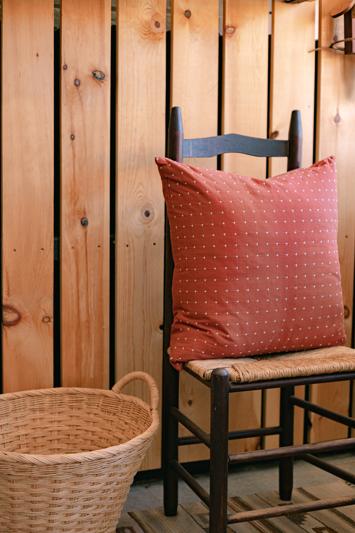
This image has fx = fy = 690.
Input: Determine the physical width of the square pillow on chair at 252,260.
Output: 0.45 meters
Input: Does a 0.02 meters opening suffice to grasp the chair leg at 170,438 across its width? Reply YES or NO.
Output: NO
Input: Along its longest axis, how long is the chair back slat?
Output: 0.30 meters
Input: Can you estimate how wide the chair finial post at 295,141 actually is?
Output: 0.04 meters
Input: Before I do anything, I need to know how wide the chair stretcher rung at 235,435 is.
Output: 0.02 meters
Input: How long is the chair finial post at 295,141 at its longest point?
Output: 0.17 meters
